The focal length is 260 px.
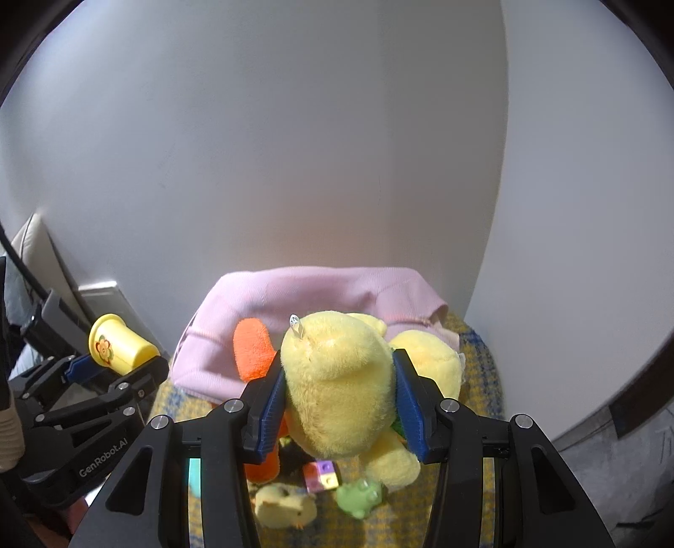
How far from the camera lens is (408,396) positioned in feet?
0.27

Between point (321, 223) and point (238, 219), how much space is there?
0.480ft

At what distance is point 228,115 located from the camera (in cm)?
29.5

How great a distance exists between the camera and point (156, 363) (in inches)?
5.37

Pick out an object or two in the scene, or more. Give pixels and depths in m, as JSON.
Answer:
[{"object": "yellow plush duck", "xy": [337, 379], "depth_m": 0.094}]

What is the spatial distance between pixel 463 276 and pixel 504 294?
0.375 ft

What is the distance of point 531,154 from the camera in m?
0.24

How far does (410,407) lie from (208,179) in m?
0.43

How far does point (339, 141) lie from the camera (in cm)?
32.5

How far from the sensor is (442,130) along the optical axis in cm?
29.9

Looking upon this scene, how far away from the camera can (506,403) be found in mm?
327

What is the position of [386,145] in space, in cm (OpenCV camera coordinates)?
(6.7, -20.6, 32.5)

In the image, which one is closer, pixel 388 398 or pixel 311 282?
pixel 388 398

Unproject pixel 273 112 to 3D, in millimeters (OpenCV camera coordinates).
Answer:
(-94, -251, 296)

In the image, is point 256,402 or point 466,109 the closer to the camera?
point 256,402

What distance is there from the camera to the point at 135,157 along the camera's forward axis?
1.053 ft

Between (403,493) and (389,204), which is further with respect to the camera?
(389,204)

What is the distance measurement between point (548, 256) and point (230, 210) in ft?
1.58
